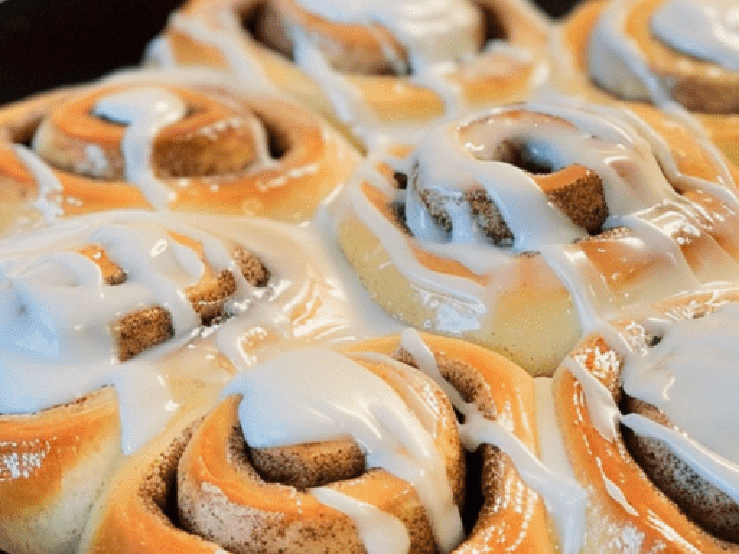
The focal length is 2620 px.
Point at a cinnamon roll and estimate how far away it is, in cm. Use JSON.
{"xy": [350, 511], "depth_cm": 48.2}
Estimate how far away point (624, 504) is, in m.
0.494
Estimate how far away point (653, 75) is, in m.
0.651
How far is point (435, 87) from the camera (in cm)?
65.4
